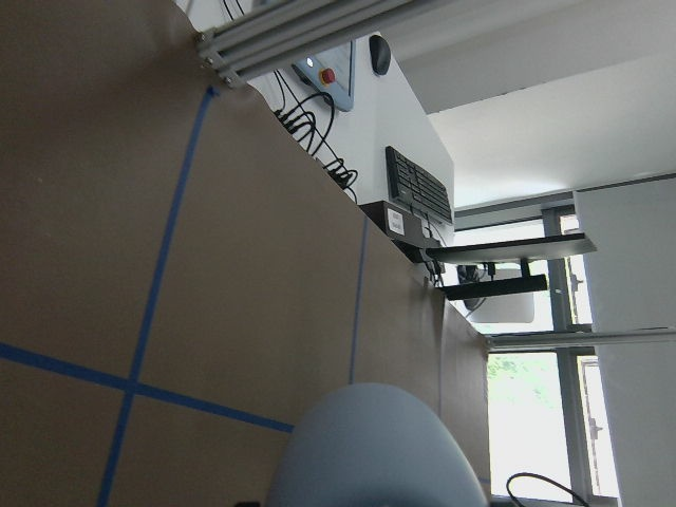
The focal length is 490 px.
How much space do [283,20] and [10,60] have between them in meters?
0.26

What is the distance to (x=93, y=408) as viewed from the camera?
16.24 inches

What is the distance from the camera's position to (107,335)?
1.420 ft

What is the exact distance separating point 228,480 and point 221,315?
0.18 m

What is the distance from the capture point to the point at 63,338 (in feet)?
1.31

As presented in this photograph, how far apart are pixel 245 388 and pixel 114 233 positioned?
9.29 inches

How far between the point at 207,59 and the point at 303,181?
0.753 ft

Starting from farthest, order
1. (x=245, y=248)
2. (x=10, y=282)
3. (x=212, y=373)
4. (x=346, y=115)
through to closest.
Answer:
(x=346, y=115) → (x=245, y=248) → (x=212, y=373) → (x=10, y=282)

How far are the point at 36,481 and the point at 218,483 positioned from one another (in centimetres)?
19.3

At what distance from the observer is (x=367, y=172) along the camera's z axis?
1.10 meters

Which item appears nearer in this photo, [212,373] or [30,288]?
[30,288]

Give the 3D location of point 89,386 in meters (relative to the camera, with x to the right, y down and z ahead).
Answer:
(-0.209, 0.110, 0.412)

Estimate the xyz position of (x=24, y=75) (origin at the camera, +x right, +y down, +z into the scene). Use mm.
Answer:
(-254, -146, 396)

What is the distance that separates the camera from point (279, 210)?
0.67m

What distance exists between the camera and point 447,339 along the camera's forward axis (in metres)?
1.22

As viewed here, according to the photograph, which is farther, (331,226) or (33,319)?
(331,226)

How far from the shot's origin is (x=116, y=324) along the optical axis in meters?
0.44

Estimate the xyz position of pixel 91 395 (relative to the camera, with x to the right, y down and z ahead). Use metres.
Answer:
(-0.208, 0.118, 0.412)

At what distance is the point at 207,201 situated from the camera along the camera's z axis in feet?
1.83

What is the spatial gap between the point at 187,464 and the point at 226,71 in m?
0.43

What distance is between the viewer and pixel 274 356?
631 millimetres

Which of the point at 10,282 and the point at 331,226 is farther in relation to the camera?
the point at 331,226

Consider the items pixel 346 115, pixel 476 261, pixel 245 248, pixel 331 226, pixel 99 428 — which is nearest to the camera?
pixel 99 428
